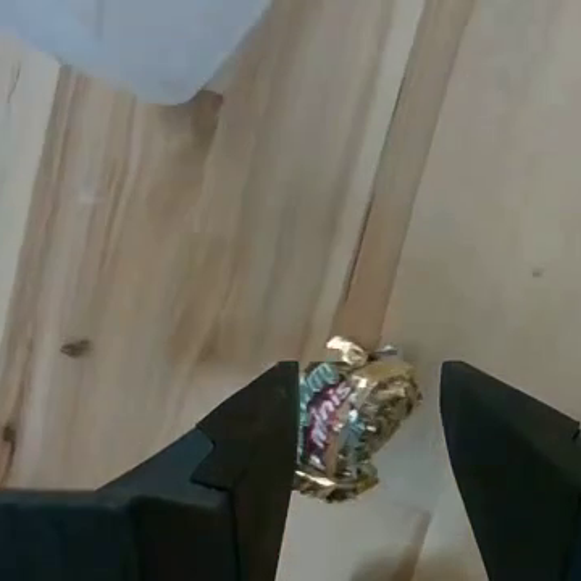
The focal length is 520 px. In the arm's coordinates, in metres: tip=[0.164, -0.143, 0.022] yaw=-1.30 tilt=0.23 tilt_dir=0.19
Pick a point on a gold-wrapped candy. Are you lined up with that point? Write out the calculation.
Gold-wrapped candy: pixel (351, 423)
Going straight down, the gripper lands at: (367, 358)
Error right in the image ≈ -0.004 m
Error up in the image ≈ -0.014 m
Image right, in the arm's axes = (cos(yaw), sin(yaw)) = (cos(-1.30), sin(-1.30)) = (0.267, -0.964)
Image up, in the arm's axes = (-sin(yaw), cos(yaw)) = (0.964, 0.267)
Move = error right × image right + error up × image up = -0.004 × (0.267, -0.964) + (-0.014) × (0.964, 0.267) = (-0.015, 0.000) m
Goal = tip + move = (0.164, -0.143) + (-0.015, 0.000) = (0.149, -0.143) m
Distance to move = √((-0.015)² + 0.000²) = 0.015 m
Lined up (within 0.02 m)? 0.015 < 0.02, so yes
